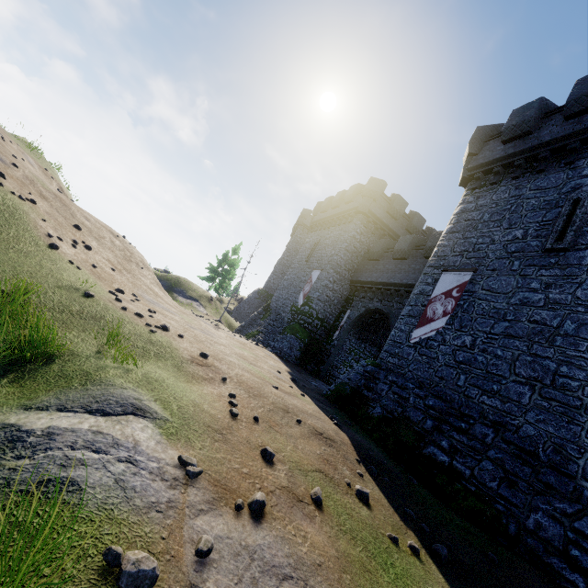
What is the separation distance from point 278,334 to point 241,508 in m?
21.3

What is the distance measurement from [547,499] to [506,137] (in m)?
15.2

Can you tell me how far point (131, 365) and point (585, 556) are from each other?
1031 cm

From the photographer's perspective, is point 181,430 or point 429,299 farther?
point 429,299

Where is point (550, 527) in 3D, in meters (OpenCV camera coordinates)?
(5.94, 5.41, 6.80)

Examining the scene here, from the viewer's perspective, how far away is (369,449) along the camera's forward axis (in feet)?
29.0

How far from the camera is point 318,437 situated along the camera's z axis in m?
7.52

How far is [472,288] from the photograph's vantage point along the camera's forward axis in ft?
40.8

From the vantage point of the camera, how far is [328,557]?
4086 mm

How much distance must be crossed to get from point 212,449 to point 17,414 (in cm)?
267

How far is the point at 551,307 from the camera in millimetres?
9609

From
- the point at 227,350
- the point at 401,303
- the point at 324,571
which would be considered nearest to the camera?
the point at 324,571

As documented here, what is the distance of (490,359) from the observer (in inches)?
406

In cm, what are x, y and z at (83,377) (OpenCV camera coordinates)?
(-359, 142, 501)

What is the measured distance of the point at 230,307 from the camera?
52.5 meters

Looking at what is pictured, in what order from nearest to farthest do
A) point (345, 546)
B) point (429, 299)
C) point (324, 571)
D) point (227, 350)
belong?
point (324, 571) < point (345, 546) < point (227, 350) < point (429, 299)

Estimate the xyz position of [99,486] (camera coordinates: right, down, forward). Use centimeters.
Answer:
(-210, 208, 317)

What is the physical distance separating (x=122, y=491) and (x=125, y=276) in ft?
39.6

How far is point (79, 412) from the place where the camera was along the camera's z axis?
13.6 ft

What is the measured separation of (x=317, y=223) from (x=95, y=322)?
92.0ft

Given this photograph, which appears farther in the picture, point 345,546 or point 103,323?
point 103,323

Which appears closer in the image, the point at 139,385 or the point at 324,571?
the point at 324,571

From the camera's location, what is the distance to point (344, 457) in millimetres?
7430
